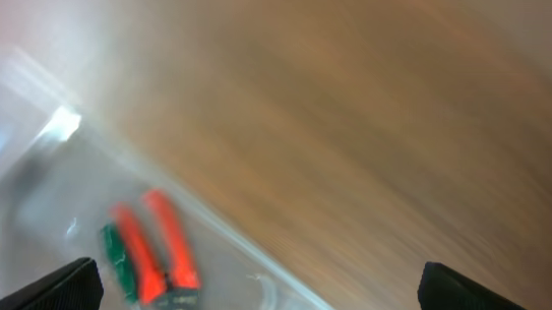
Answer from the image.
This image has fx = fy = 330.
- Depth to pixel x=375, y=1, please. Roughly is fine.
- 37 centimeters
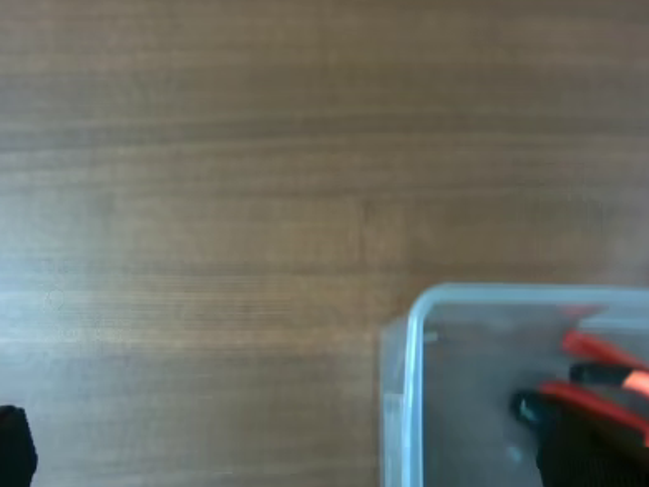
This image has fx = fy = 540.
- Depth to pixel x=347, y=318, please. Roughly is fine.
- 34 centimeters
